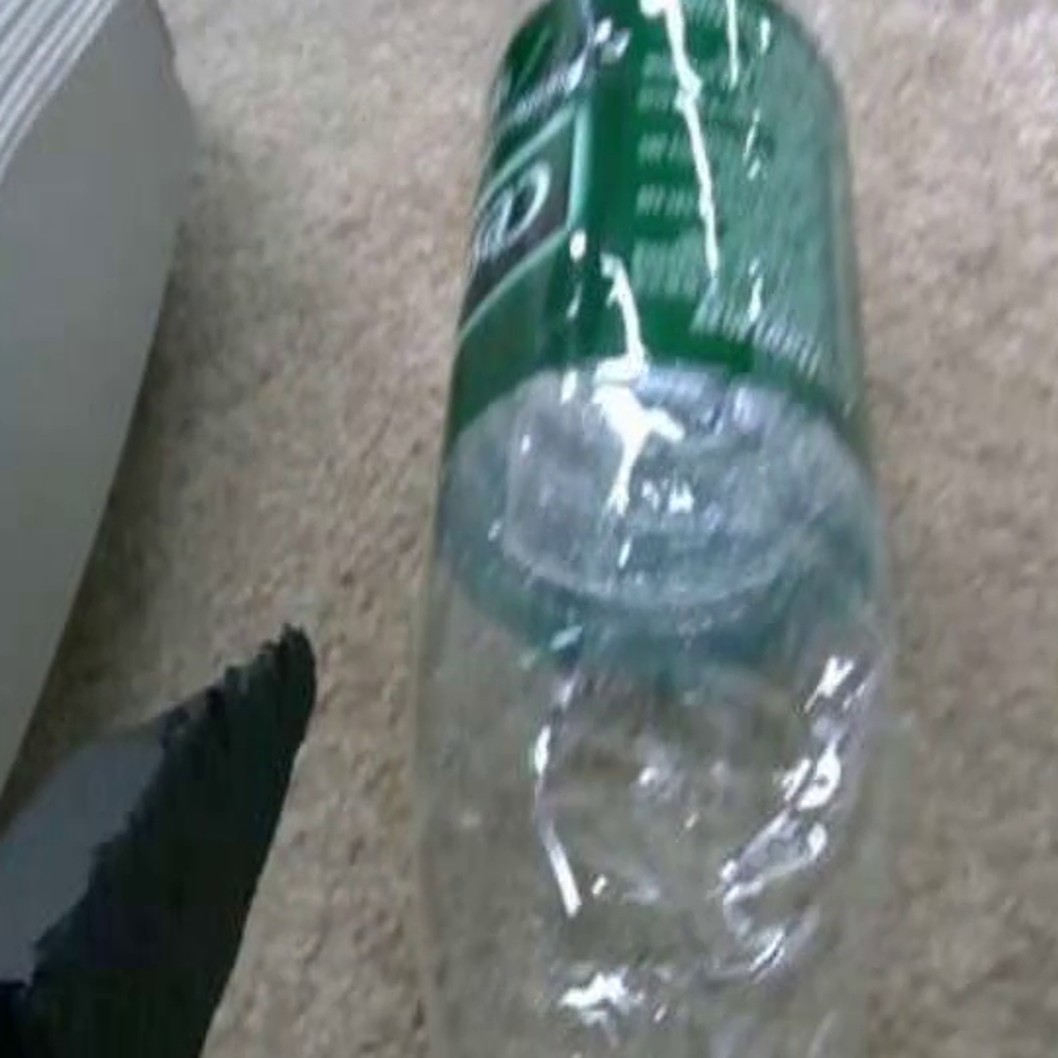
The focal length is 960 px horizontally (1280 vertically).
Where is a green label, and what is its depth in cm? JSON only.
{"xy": [665, 196], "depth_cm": 10.7}
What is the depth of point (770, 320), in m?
0.105
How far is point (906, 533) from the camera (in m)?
0.155
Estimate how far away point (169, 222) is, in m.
0.201
